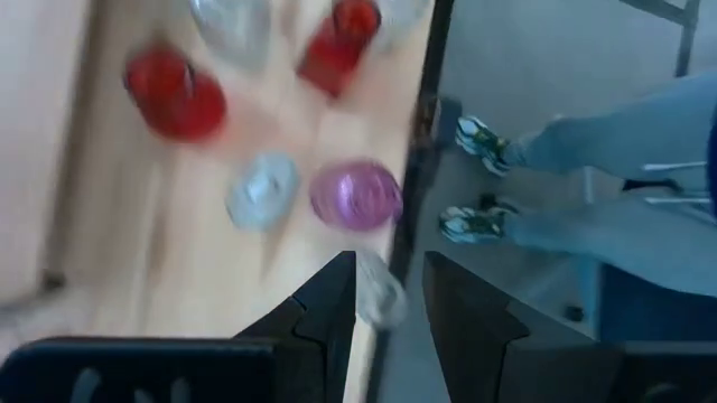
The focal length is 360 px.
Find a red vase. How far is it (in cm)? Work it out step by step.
Position in the image: (177, 95)
Endpoints: (129, 63), (216, 129)
Apparent size = √((216 - 129)² + (129 - 63)²) = 109 px
True size ≈ 7.9 cm
Distance = focal length × true size / apparent size = 360 × 7.9 / 109 = 26.1 cm
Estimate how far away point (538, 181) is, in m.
1.42
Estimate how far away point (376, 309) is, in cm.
27.4
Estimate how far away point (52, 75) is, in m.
0.27
